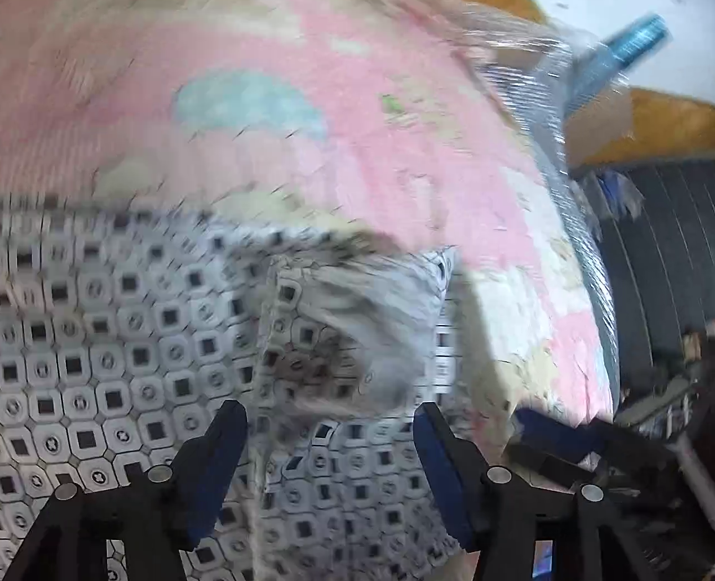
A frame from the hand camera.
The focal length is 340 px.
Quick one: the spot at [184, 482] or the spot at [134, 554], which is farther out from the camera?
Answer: spot at [184, 482]
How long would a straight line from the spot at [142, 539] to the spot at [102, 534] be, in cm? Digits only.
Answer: 1.5
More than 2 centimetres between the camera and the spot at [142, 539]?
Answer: Yes
